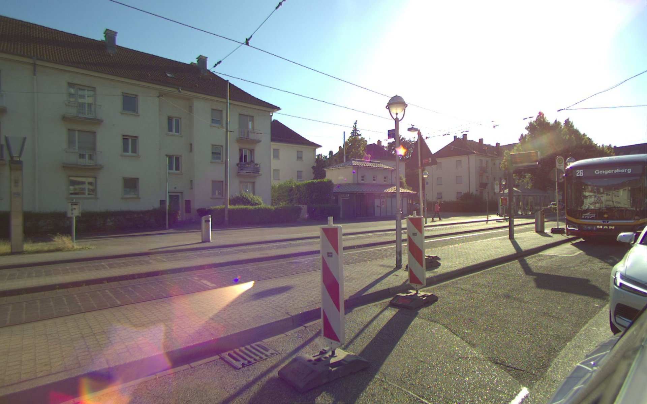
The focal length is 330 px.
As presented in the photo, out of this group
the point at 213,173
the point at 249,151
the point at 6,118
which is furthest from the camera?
the point at 249,151

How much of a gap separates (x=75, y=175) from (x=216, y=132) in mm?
10227

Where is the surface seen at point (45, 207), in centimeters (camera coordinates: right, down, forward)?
(-1677, 56, 2053)

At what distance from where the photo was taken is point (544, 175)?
1920 inches

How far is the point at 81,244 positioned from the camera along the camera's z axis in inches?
545

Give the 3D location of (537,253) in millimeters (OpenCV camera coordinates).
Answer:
(6403, 1565, 9782)

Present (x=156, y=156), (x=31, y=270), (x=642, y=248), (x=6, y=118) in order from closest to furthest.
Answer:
(x=642, y=248) → (x=31, y=270) → (x=6, y=118) → (x=156, y=156)

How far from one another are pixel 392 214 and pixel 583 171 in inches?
945

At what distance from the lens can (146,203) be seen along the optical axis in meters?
24.3

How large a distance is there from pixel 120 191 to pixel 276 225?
11022 mm

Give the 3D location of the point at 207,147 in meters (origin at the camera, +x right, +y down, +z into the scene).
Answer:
(-9.16, -3.98, 27.30)

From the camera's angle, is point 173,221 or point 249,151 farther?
point 249,151

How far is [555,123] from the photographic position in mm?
49496

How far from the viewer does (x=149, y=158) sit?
24463 millimetres

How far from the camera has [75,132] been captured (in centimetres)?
2170

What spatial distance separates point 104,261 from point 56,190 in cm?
1524

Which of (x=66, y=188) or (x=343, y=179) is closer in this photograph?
(x=66, y=188)

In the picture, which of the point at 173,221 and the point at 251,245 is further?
the point at 173,221

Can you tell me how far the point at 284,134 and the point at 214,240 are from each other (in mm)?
38171

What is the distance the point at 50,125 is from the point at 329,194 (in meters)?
21.2

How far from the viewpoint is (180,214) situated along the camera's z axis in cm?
2664

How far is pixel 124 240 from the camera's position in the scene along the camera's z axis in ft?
49.1

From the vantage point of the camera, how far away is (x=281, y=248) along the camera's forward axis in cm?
1113
